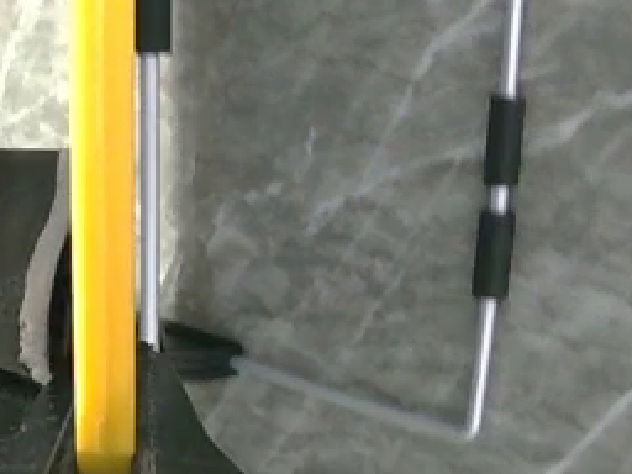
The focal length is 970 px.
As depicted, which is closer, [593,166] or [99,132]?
[99,132]

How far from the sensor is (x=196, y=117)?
36.9 cm

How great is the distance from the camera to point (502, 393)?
0.308 metres

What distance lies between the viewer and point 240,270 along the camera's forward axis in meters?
0.366

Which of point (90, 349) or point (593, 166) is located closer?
point (90, 349)

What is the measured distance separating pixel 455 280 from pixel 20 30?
23.5cm

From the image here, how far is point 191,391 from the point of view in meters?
0.390

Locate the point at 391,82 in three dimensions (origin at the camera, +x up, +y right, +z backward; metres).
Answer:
(0.049, 0.023, -0.315)

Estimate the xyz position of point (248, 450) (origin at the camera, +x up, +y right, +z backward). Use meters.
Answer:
(-0.083, -0.027, -0.377)

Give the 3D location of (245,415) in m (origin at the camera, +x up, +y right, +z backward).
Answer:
(-0.069, -0.028, -0.375)

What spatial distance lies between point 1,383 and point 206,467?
0.055 meters

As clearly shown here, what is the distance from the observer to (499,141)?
0.958 feet

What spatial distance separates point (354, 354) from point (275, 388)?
0.040 meters

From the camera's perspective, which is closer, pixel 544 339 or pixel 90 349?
pixel 90 349

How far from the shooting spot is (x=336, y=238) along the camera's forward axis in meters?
0.337

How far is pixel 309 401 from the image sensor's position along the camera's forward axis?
35.4 cm

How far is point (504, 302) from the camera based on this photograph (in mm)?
303

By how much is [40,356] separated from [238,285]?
23.6 cm

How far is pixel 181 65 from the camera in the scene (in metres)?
0.370

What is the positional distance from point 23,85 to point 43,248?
325 millimetres
